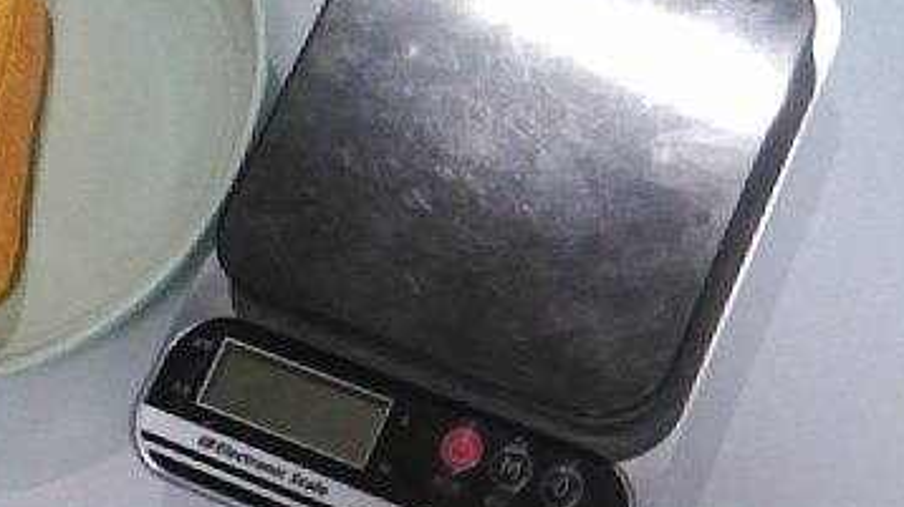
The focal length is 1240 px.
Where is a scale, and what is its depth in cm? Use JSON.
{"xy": [433, 361], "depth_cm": 33.6}
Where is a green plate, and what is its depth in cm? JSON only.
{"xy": [157, 66], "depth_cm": 41.3}
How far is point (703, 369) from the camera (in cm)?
33.3
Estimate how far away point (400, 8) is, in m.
0.37
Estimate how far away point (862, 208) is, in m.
0.37
